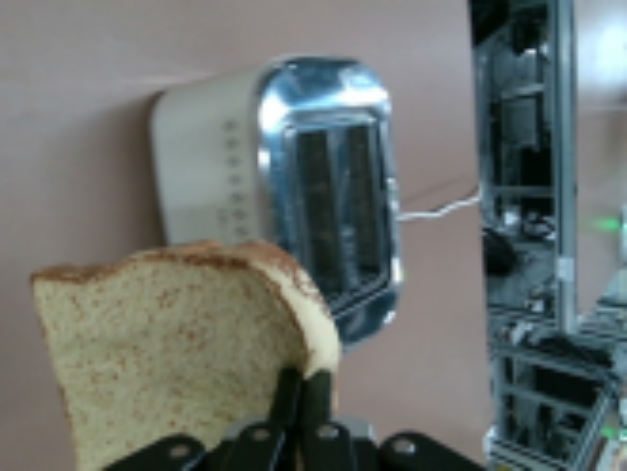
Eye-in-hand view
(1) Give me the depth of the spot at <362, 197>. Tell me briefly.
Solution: Somewhere near 410 millimeters.
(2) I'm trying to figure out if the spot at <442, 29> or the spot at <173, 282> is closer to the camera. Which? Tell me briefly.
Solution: The spot at <173, 282>.
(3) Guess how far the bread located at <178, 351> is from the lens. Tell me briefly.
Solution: The bread located at <178, 351> sits about 172 millimeters away.
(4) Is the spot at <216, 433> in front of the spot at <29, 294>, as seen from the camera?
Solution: yes
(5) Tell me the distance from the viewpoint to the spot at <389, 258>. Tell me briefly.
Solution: Roughly 438 millimeters from the viewpoint.
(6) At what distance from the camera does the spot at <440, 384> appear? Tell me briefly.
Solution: I'd estimate 881 millimeters.
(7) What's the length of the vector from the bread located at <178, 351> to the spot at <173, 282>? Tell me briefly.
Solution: Approximately 25 millimeters.
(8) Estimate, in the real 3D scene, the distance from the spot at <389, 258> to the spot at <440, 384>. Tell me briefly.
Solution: About 543 millimeters apart.
